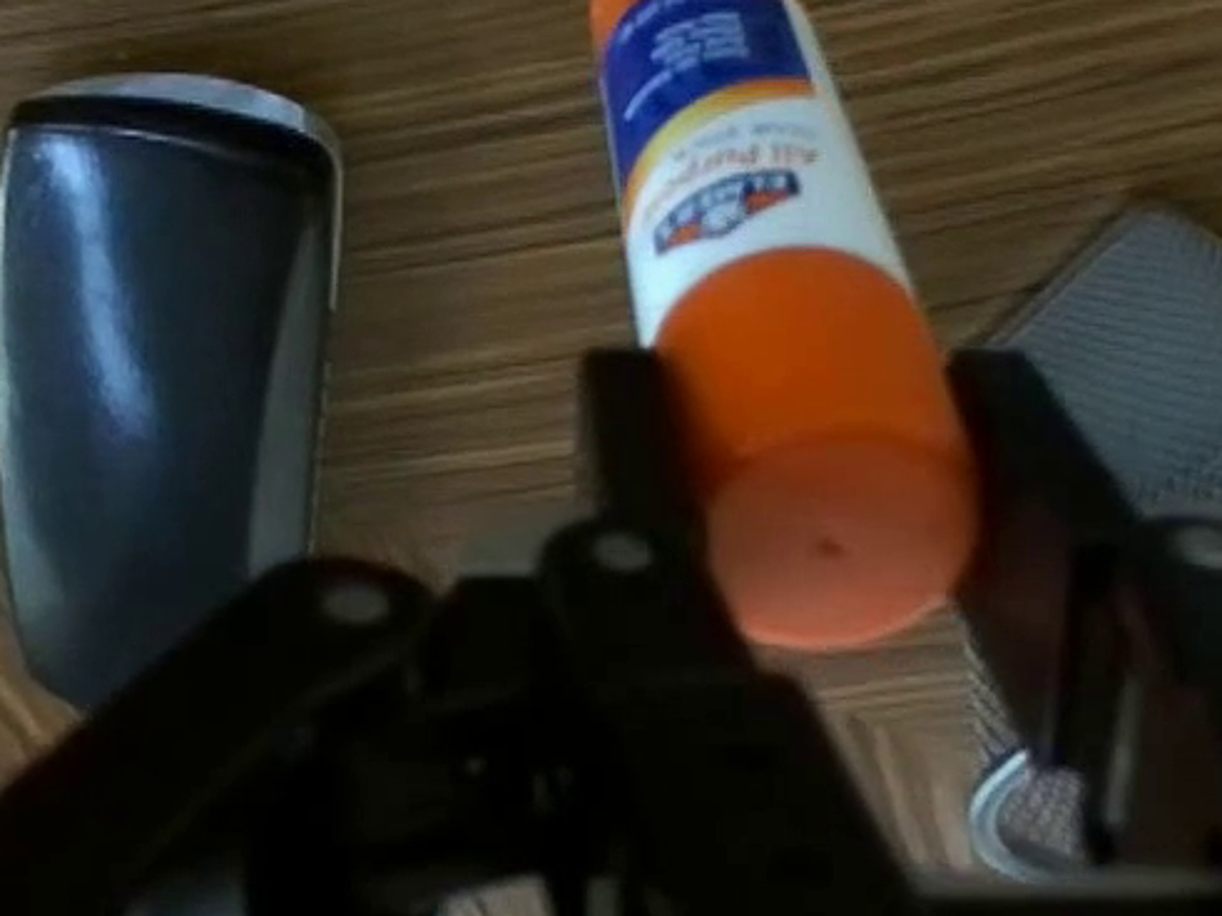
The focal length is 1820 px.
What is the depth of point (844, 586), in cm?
15.6
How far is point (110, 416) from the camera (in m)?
0.34
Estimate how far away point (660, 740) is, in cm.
9.8
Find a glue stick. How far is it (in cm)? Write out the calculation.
Location: (782, 324)
Endpoints: (635, 324), (893, 242)
Apparent size = sqrt((893 - 635)**2 + (324 - 242)**2) = 271 px
True size ~ 2.6 cm
Depth = focal length * true size / apparent size = 1820 * 2.6 / 271 = 17.5 cm
